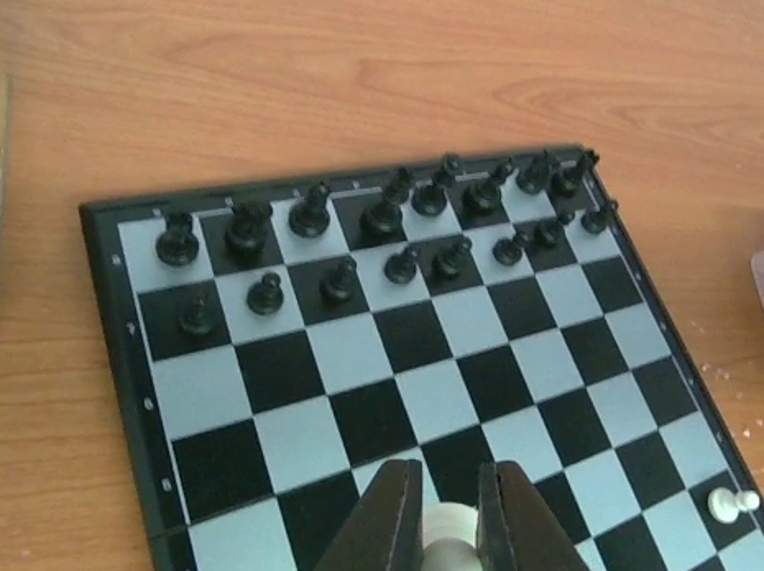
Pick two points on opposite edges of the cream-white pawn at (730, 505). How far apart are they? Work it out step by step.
True size ≈ 2.3 cm
Opposite edges: (708, 505), (759, 505)
Apparent size = 759 - 708 = 51 px
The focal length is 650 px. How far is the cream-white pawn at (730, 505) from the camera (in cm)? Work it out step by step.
Distance from the camera = focal length × true size / apparent size = 650 × 2.3 / 51 = 29.3 cm
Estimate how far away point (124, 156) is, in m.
0.304
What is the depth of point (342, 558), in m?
0.063
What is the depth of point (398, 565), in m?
0.065
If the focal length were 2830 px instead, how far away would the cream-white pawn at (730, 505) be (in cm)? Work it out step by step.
Distance from the camera = focal length × true size / apparent size = 2830 × 2.3 / 51 = 127.6 cm
